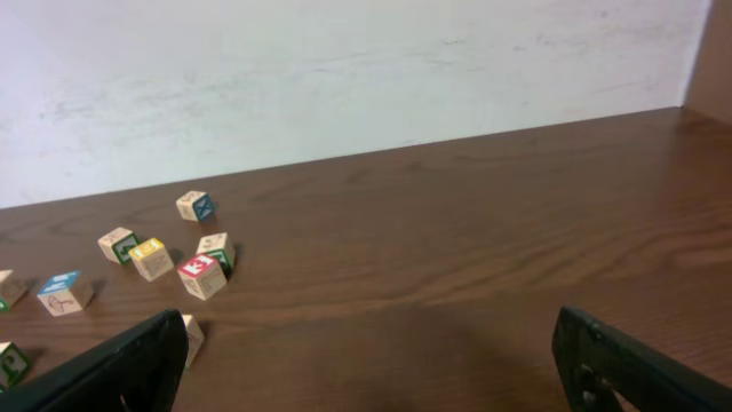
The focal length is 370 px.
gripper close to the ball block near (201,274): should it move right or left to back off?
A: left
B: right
B: right
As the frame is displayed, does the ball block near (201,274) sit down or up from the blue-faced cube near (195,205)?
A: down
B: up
A: down
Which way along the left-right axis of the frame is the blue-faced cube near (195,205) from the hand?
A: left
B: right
A: left
